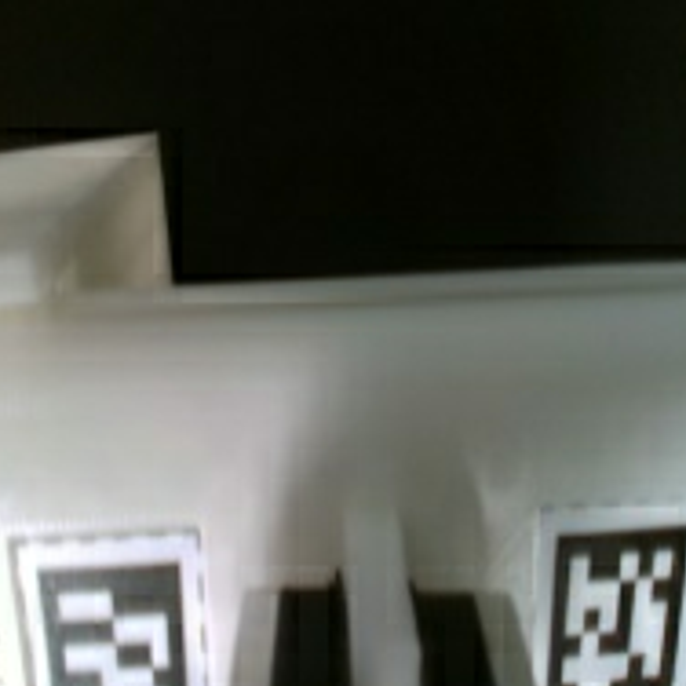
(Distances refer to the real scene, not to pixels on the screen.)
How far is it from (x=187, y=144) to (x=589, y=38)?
0.290ft

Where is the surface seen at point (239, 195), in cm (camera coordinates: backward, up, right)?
(-12.9, 1.9, -2.3)

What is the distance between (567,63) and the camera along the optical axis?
0.13m

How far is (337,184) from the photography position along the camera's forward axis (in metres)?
0.13

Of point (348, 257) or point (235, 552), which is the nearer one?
point (235, 552)

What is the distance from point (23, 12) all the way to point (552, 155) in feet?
0.38

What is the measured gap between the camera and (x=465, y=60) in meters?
0.12

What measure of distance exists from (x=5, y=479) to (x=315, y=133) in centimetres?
7.3

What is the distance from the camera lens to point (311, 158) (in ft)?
0.42

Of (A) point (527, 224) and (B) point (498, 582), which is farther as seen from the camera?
(A) point (527, 224)

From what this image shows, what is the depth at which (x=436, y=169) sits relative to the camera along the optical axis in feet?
0.43

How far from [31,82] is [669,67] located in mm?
138

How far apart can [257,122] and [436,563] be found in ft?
0.23

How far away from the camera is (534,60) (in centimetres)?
12.6

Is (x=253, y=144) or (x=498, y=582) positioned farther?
(x=253, y=144)

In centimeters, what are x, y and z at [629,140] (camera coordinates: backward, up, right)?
(-13.0, 2.6, 6.4)

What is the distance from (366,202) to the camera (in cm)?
13.0

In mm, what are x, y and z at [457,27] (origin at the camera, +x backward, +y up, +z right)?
(-124, 38, 25)

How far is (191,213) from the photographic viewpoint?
0.13 meters

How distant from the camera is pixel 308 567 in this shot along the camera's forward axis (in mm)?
82

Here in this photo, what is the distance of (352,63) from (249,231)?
0.03 meters
